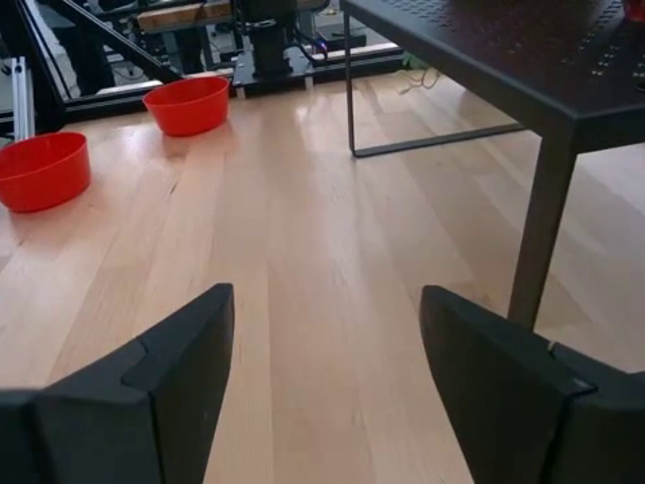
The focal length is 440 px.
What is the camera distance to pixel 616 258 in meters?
0.321

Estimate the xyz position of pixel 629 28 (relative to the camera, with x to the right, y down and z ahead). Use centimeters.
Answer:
(13.0, -9.1, 19.6)

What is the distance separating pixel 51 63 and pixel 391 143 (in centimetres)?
58.2

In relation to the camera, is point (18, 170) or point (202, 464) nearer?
point (202, 464)

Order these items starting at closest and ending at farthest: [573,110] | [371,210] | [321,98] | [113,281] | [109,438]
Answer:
[109,438], [573,110], [113,281], [371,210], [321,98]

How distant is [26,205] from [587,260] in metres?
0.533

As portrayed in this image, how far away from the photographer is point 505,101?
0.165m

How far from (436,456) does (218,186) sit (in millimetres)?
343

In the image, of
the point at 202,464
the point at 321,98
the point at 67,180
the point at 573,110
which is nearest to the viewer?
the point at 202,464

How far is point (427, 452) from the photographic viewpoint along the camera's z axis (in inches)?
8.89

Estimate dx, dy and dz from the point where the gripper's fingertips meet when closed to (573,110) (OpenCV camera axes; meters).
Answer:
(0.073, -0.057, 0.024)

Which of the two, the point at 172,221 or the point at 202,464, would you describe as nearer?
the point at 202,464

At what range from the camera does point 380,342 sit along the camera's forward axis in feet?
0.913

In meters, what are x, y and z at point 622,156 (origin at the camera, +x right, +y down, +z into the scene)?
(0.284, -0.081, 0.437)

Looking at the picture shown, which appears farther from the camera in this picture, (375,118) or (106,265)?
(375,118)

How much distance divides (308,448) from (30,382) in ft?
0.619

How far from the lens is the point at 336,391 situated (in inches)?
9.95

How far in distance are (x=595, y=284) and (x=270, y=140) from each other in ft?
1.285

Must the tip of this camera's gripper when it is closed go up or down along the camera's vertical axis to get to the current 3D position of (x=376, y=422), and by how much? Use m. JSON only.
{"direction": "down", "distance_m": 0.079}

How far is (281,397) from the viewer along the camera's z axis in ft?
0.831

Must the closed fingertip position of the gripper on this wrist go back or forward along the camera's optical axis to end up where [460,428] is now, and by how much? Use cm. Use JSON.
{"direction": "back", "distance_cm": 1.9}

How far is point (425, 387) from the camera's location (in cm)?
25.4

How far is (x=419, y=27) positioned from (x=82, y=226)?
0.364 metres

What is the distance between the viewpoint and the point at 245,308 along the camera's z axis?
12.37 inches

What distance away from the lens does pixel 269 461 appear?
0.226 metres

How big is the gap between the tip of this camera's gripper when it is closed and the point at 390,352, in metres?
0.174

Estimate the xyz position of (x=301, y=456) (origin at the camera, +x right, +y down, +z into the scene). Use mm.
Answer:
(-11, 112, 227)
